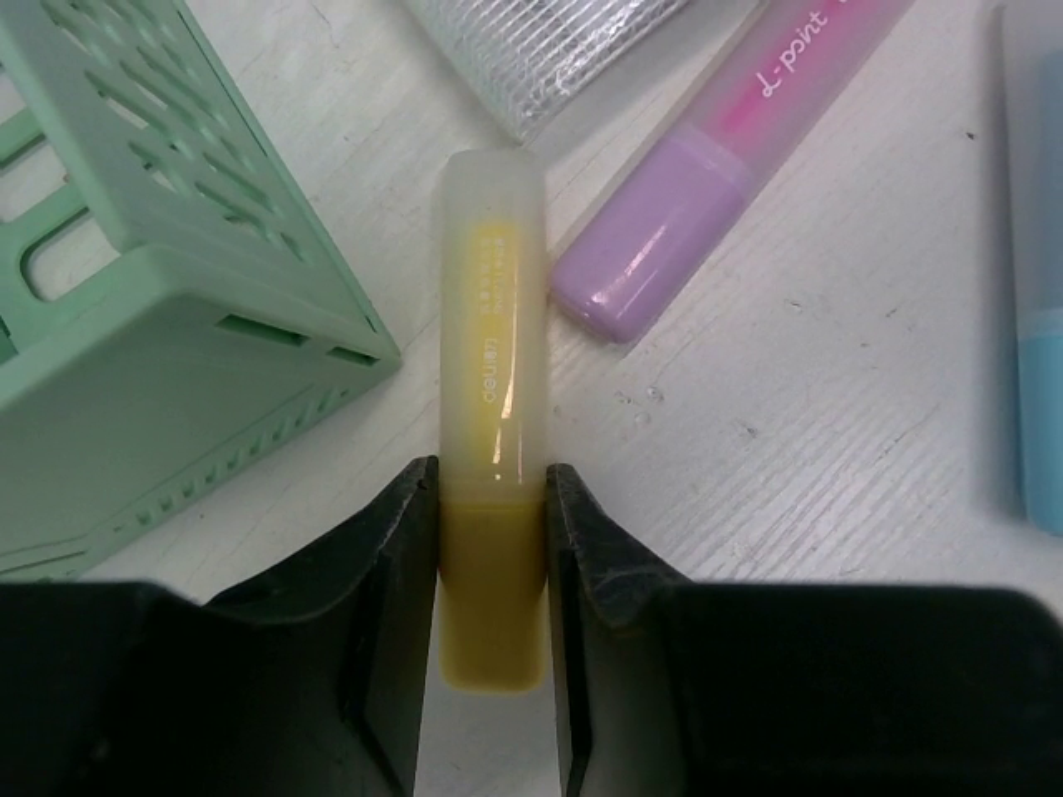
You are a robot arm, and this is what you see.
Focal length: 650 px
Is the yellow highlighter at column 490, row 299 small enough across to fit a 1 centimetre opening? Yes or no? No
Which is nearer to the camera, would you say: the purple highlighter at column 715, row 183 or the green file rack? The green file rack
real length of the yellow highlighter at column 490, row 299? 11.6 centimetres
